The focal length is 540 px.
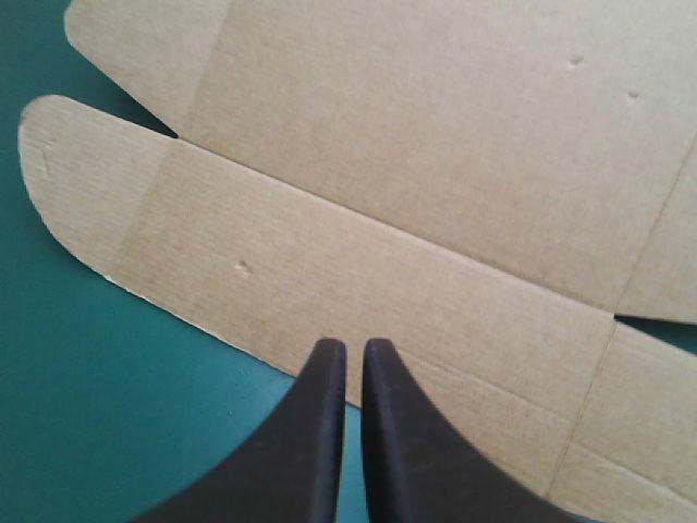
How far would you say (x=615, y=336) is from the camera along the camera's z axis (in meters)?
0.29

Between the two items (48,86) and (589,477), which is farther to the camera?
(48,86)

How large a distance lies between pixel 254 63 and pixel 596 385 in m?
0.28

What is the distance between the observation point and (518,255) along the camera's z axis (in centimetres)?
30.9

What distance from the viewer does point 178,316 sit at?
12.67 inches

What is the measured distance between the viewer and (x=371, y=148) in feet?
1.09

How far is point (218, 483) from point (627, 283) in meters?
0.29

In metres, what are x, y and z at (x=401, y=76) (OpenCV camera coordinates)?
(0.034, -0.099, 0.336)

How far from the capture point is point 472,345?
0.29 m

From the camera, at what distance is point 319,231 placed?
12.86 inches

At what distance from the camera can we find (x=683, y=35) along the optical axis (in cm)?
31.8

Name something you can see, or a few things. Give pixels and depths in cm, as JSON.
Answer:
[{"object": "brown box", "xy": [436, 142], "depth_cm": 32.7}]

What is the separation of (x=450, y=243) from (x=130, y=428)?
0.21 metres

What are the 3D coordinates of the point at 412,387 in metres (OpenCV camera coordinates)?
(0.011, 0.027, 0.096)

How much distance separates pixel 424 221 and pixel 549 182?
0.08m

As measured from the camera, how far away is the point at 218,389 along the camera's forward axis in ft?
1.00

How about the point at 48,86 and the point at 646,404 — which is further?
the point at 48,86
